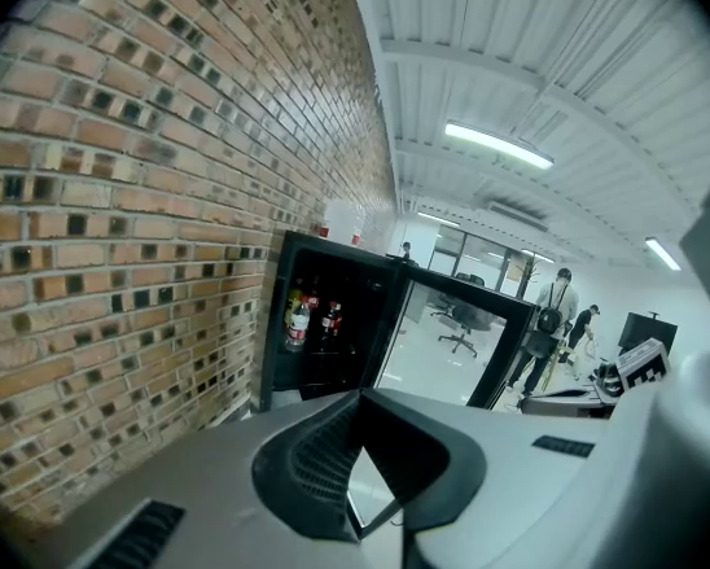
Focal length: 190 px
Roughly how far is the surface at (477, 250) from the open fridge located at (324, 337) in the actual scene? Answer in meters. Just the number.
5.516

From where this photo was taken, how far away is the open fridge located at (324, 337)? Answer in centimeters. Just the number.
74.3

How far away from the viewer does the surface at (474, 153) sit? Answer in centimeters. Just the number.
235.1

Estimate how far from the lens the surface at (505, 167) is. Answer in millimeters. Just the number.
2313

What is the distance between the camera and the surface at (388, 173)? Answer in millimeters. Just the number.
2641

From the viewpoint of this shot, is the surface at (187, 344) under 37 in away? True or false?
true

